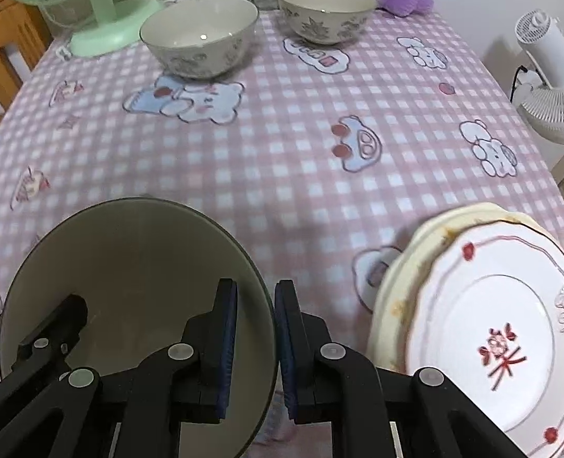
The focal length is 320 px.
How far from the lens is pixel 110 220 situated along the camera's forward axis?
133 mm

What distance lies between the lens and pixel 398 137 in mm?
289

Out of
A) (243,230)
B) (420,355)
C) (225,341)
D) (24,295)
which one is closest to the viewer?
(225,341)

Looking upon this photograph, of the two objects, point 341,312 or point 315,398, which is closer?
point 315,398

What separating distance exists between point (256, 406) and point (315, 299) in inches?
4.68

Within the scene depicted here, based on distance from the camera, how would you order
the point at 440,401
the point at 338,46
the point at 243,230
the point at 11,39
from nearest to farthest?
the point at 440,401 → the point at 243,230 → the point at 338,46 → the point at 11,39

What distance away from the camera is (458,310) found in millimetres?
184

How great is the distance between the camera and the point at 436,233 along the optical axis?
19.7 centimetres

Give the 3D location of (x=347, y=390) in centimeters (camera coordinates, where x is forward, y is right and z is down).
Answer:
(6.7, 1.6, 3.7)

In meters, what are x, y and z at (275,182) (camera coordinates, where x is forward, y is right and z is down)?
(0.262, -0.005, -0.038)

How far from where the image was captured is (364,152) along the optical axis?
279 mm

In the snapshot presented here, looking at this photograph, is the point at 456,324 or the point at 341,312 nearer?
the point at 456,324

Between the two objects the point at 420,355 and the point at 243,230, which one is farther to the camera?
the point at 243,230

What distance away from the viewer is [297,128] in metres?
0.289

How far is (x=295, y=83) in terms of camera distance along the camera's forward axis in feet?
1.056

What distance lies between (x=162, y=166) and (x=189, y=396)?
23.8 centimetres

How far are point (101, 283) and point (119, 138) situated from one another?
0.200 metres

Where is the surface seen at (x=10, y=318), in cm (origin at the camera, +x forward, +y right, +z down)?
(10.3, -12.1, 4.4)

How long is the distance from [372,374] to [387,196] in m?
0.207

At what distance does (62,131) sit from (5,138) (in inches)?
4.22

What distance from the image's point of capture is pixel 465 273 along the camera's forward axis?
0.604ft

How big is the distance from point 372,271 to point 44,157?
1.137ft

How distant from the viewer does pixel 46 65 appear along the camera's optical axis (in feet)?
1.180
